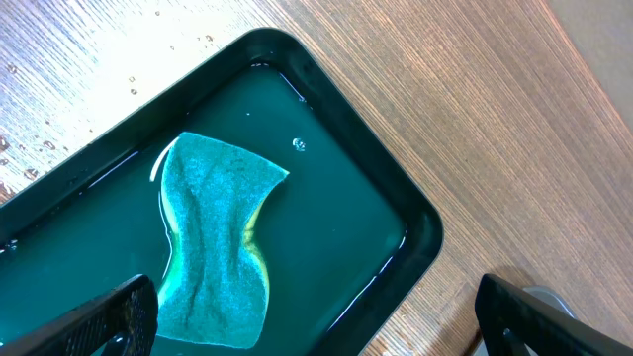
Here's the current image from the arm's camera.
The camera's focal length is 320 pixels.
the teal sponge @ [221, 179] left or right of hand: Left
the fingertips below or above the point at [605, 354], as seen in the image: Above
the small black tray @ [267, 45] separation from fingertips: 0.17 metres
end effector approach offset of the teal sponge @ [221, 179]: 0.09 metres
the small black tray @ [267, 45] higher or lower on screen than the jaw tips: Higher
